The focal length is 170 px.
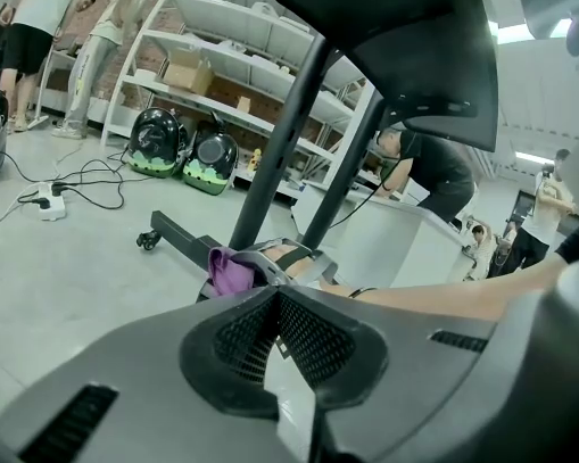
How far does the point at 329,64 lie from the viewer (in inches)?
8.47

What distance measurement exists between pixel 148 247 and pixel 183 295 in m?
0.192

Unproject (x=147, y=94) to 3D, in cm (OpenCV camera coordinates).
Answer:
(-158.3, -148.0, 115.6)

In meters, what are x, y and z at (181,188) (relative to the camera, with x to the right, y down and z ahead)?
(-0.674, -0.255, 0.923)

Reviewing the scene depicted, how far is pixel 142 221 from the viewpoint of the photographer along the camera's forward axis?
1.673 ft

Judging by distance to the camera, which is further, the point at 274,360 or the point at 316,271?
the point at 274,360

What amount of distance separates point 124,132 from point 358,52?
1676mm

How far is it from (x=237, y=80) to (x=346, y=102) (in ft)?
4.344

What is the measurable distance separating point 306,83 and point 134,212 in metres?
0.729

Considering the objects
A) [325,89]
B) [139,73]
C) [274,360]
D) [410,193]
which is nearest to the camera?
[274,360]

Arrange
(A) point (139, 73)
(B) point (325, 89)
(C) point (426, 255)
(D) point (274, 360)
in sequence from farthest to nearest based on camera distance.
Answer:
(B) point (325, 89) > (A) point (139, 73) > (C) point (426, 255) > (D) point (274, 360)

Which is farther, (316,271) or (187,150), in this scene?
(187,150)

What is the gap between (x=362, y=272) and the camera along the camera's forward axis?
610 mm

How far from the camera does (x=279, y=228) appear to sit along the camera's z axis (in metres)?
1.065

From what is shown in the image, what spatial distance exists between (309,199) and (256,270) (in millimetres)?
955

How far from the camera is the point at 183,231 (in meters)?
0.405

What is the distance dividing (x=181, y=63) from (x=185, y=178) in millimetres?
830

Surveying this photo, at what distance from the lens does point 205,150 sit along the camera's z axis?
3.029 feet

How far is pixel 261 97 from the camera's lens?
152.6cm

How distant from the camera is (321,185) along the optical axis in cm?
104.9

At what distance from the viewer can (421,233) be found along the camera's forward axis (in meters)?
0.461

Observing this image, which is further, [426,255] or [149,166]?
[149,166]

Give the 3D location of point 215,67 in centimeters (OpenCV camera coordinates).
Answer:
(-68.7, -155.4, 109.7)
